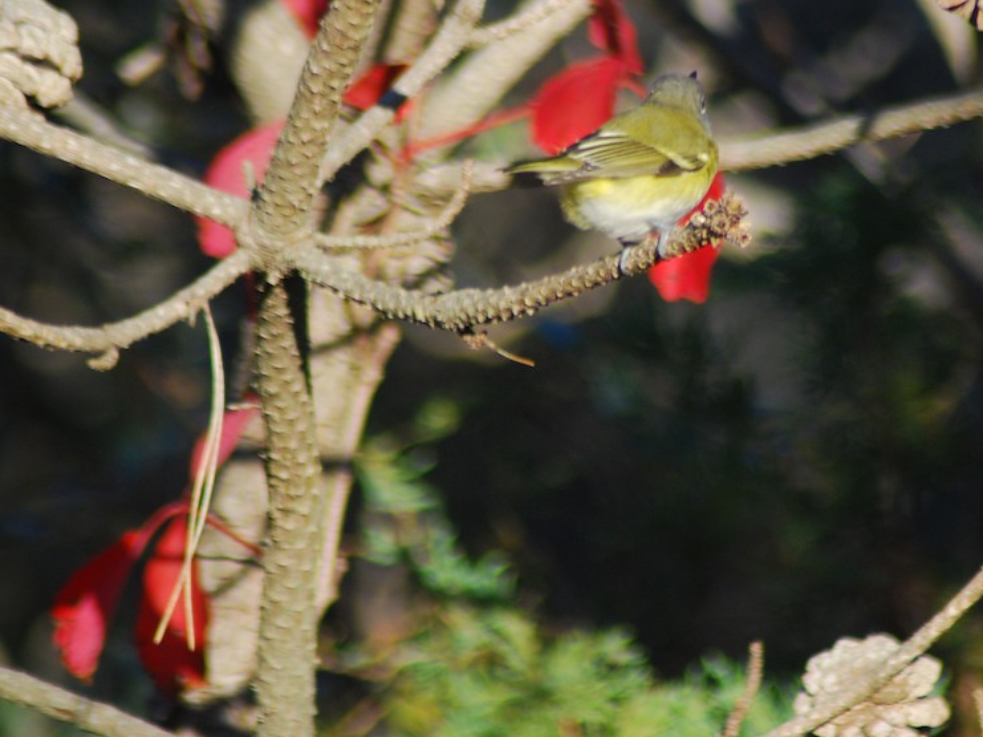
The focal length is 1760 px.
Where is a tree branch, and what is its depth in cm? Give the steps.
Position in the image: (524, 292)
Edge pixels: (308, 280), (744, 242)
Apparent size = √((744 − 308)² + (280 − 242)²) = 438 px
Actual size ≈ 16.8 cm
Distance = focal length × actual size ÷ apparent size = 1760 × 16.8 ÷ 438 = 67.5 cm
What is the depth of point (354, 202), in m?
0.919
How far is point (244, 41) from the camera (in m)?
0.943
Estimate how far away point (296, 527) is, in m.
0.757
